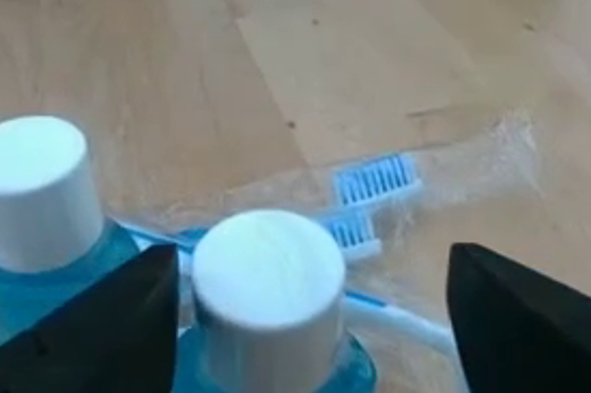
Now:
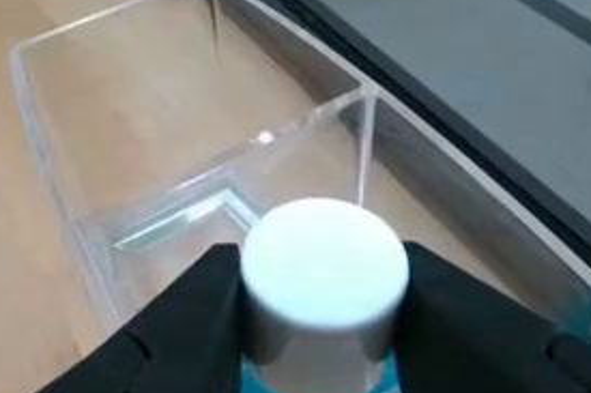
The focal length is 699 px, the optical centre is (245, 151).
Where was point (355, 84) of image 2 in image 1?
out of view
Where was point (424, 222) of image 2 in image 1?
out of view
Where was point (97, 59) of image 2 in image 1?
out of view
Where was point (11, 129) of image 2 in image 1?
out of view
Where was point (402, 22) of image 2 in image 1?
out of view
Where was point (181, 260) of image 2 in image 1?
out of view
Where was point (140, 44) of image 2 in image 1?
out of view
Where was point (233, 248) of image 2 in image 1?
on the gripper
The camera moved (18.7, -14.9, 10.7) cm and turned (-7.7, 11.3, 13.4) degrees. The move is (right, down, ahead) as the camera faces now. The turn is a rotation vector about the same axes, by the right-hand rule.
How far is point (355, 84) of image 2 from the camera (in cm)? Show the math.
In image 1: out of view, so can't triangulate
Depth ≈ 23.8 cm
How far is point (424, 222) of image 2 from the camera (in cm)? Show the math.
In image 1: out of view, so can't triangulate
Depth ≈ 21.2 cm
